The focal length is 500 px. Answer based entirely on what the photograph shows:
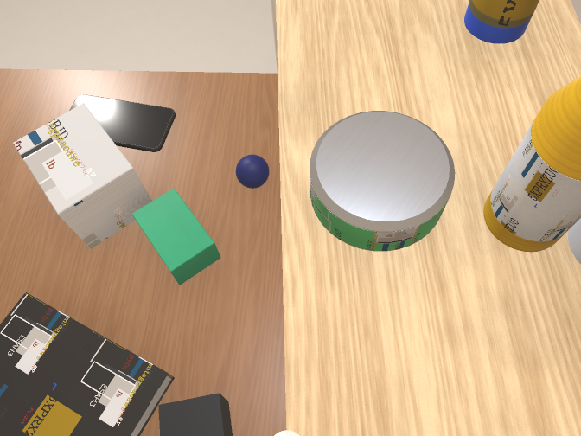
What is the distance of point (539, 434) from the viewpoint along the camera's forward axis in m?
0.254

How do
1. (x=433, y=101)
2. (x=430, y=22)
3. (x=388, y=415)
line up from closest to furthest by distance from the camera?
1. (x=388, y=415)
2. (x=433, y=101)
3. (x=430, y=22)

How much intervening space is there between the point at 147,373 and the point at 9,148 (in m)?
0.370

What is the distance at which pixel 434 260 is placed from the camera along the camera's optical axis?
0.985 ft

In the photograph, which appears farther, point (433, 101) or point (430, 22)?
point (430, 22)

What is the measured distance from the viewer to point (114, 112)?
0.660 metres

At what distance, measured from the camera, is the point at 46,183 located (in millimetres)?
519

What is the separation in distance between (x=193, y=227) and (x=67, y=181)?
136mm

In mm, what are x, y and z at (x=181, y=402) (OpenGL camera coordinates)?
(-96, -163, -441)

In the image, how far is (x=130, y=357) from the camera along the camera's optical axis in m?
0.491

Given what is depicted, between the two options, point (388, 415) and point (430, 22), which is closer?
point (388, 415)

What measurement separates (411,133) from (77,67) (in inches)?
79.25

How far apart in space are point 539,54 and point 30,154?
495mm

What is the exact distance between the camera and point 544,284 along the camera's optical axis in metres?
0.291

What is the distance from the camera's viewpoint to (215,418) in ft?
1.423

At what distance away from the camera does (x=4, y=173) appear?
2.073 ft

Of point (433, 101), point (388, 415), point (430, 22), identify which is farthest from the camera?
point (430, 22)

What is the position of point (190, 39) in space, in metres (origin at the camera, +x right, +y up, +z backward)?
(-0.408, 0.729, -2.046)

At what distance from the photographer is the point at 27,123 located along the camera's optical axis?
0.669 meters

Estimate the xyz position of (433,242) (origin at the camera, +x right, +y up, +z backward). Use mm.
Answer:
(87, -15, -306)

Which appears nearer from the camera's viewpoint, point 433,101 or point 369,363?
point 369,363

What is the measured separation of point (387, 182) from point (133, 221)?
389 mm

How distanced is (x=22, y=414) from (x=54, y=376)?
41mm
